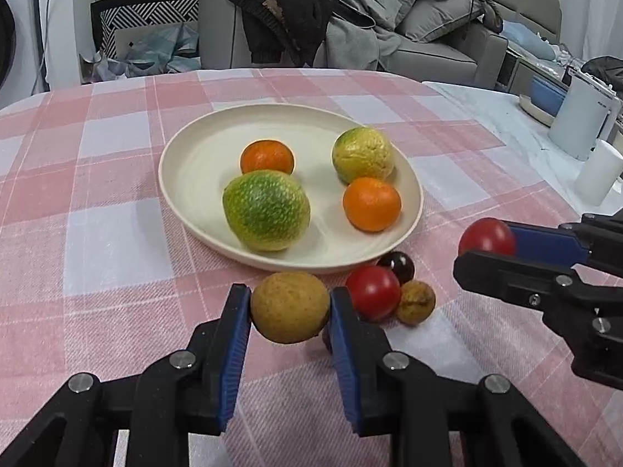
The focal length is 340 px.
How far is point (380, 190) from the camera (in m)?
0.223
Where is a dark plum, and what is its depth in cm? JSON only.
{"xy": [397, 265], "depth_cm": 19.1}
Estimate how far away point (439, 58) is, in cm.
120.4
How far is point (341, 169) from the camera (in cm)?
25.4
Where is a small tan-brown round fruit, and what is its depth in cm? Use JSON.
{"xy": [291, 306], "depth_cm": 10.5}
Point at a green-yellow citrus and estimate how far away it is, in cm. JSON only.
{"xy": [266, 210], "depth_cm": 18.3}
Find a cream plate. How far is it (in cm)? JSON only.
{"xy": [193, 153], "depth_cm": 26.4}
